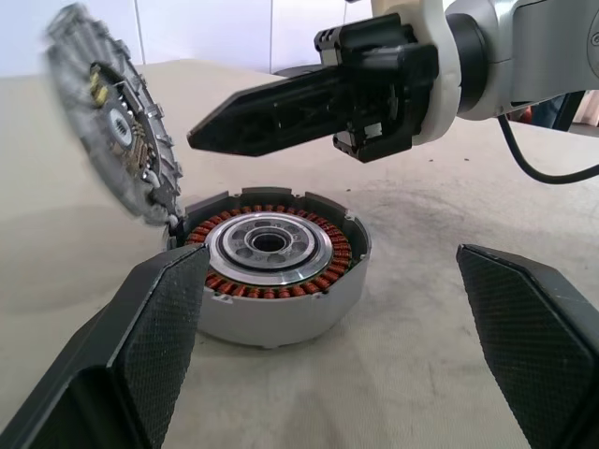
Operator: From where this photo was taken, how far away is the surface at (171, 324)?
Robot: 3.0 inches
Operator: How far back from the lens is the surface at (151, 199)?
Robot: 6.0 inches
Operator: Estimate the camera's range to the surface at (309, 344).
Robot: 5.9 inches
